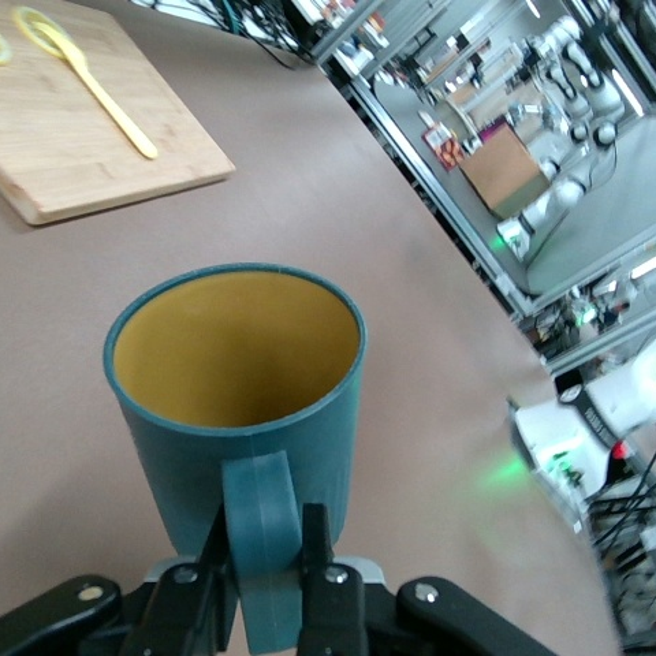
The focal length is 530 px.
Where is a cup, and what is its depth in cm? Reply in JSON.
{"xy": [233, 362], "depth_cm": 21.8}
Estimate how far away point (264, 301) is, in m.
0.202
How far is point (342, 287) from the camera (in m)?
0.755
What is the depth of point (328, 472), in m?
0.161
